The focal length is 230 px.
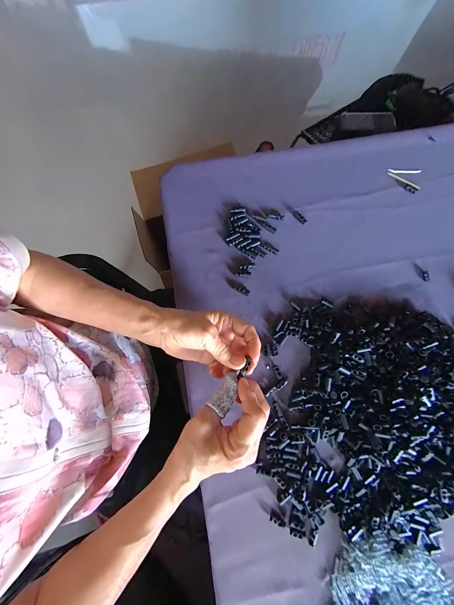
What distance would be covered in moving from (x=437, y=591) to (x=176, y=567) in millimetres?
628

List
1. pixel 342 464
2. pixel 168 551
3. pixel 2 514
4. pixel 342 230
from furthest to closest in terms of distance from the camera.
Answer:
pixel 168 551, pixel 342 230, pixel 342 464, pixel 2 514

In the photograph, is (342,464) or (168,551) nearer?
(342,464)

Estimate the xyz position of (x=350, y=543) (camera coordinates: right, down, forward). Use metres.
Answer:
(0.153, 0.298, 0.284)

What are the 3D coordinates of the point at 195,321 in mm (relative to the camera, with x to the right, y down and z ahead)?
(-35, 21, 255)

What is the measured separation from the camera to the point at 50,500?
22.2cm

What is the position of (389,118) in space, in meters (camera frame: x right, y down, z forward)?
(0.423, -0.480, 0.599)

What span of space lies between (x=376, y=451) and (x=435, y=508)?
9.3cm

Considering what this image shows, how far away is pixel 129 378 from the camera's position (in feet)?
1.08

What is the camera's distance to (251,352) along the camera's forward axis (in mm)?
257

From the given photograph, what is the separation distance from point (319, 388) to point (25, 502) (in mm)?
320

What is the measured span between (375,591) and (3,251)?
569mm

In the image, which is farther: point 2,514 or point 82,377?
point 82,377

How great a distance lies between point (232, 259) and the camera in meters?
0.36

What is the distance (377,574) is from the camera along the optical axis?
27.2 cm

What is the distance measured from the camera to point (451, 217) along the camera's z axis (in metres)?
0.39

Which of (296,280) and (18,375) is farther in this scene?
(296,280)

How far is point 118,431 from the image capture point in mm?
314

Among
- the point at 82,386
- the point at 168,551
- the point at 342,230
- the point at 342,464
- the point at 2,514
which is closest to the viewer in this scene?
the point at 2,514

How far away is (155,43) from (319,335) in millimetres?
2596

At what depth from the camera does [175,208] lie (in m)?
0.39

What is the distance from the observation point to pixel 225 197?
15.27 inches

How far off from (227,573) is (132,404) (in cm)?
23.7
